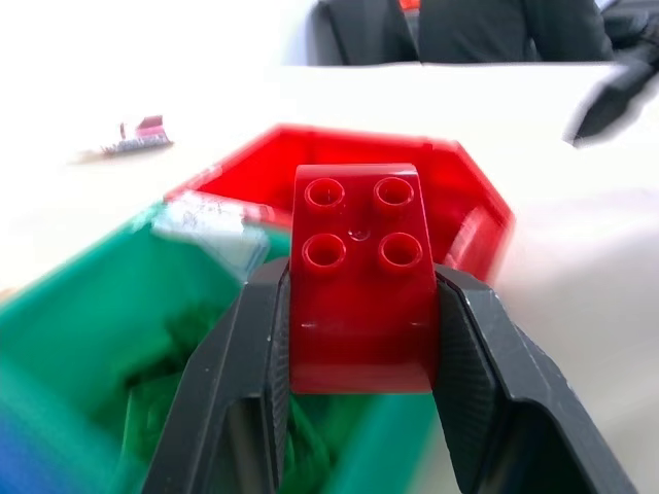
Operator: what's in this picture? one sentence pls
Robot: A gripper's dark jaws hold a red toy brick above colored bins on a white table.
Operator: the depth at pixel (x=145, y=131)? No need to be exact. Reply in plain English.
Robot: Measured from the camera, pixel (x=145, y=131) is 561 mm away.
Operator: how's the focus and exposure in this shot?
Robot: The brick is fairly sharp, but the background is blurry and the table is overexposed.
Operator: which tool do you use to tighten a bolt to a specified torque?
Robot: A torque wrench
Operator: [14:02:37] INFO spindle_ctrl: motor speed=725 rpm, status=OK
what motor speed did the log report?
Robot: 725 rpm
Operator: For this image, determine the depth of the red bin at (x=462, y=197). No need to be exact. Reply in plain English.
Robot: The camera's distance to the red bin at (x=462, y=197) comes out to 264 mm.
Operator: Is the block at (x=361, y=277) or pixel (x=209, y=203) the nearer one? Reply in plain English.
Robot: The nearer to the camera, of the block at (x=361, y=277) and pixel (x=209, y=203), is the block at (x=361, y=277).
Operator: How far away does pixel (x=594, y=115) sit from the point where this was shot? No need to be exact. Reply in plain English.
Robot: In this image, the depth of pixel (x=594, y=115) is roughly 264 mm.
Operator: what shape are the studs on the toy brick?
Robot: Round, hollow cylinders
